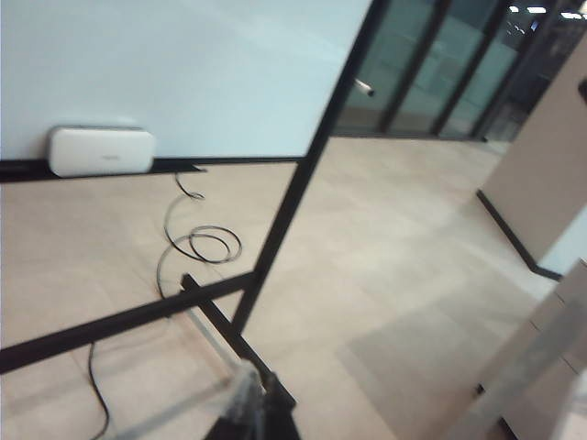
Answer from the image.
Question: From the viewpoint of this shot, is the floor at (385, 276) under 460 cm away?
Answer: yes

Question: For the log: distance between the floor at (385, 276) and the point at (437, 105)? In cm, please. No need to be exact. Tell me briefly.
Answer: The distance from the floor at (385, 276) to the point at (437, 105) is 305 cm.

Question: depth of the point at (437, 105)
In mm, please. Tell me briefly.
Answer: Looking through the camera, the point at (437, 105) is about 4406 mm away.

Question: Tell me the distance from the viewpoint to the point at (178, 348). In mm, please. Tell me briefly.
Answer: The point at (178, 348) sits 1199 mm from the camera.

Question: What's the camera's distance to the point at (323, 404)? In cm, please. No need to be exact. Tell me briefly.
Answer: Along the camera's viewing axis, the point at (323, 404) is 121 cm out.

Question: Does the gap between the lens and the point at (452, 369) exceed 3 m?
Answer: no

